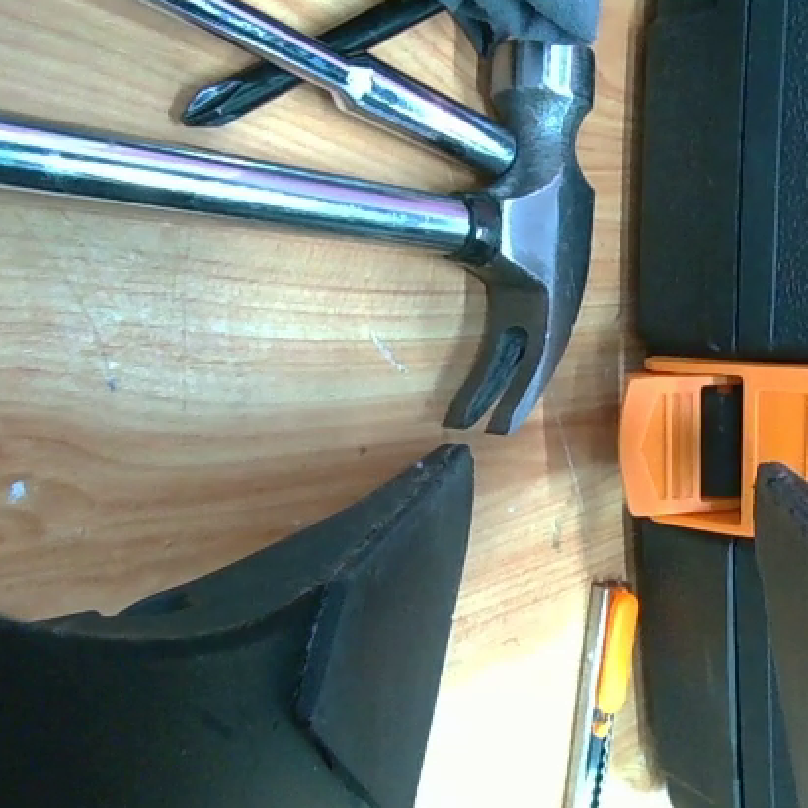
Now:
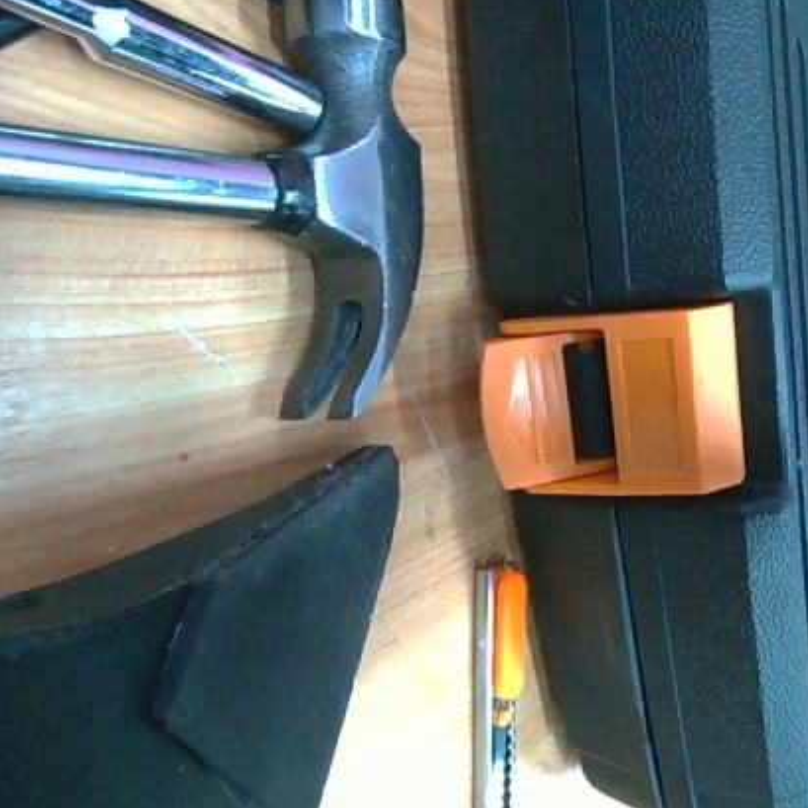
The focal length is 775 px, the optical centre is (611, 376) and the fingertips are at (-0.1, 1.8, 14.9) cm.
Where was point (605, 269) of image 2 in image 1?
[751, 320]
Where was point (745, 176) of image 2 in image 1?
out of view
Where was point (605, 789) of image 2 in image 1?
out of view
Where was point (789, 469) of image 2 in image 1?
out of view
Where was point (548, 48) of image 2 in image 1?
[720, 109]
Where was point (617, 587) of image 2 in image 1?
[725, 621]
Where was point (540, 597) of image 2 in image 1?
[649, 620]
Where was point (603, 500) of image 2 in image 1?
[721, 538]
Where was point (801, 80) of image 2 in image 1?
out of view
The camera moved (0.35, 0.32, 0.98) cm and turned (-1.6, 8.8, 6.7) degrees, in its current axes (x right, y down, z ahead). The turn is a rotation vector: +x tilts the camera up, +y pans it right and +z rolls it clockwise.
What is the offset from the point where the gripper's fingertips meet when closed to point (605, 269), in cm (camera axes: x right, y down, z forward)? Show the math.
In image 1: (751, 320)
Lens distortion: small
Corrected for the turn = (751, 320) rotated by (1.6, -8.8, -6.7) degrees = (622, 290)
Parallax in y = 290 - 269 = 21 px
Pixels from centre = 290 - 376 = -86 px
Depth = (focal length * move down - pixels from centre * move ahead) / parallax = (775 * 0.32 - (-86) * 0.98) / 21 = (248 - (-84.28)) / 21 = 332.28 / 21 = 15.8 cm
Right of the camera = (x - centre x) * depth / focal length = (605 - 611) * 15.8 / 775 = -0.1 cm
Down from the camera = (y - centre y) * depth / focal length = (269 - 376) * 15.8 / 775 = -2.2 cm
From the fingertips = (right, down, depth) - fingertips = (-0.1, -2.2, 15.8) - (-0.1, 1.8, 14.9) = (0.0, -4.0, 0.9) cm
Between the fingers? no
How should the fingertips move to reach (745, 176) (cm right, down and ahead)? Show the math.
In image 1: out of view, so can't triangulate
Estimated depth ~ 14.3 cm
Right of the camera = (x - centre x) * depth / focal length = (745 - 611) * 14.3 / 775 = 2.5 cm
Down from the camera = (y - centre y) * depth / focal length = (176 - 376) * 14.3 / 775 = -3.7 cm
From the fingertips = (right, down, depth) - fingertips = (2.5, -3.7, 14.3) - (-0.1, 1.8, 14.9) = (2.6, -5.5, -0.6) cm
Between the fingers? no
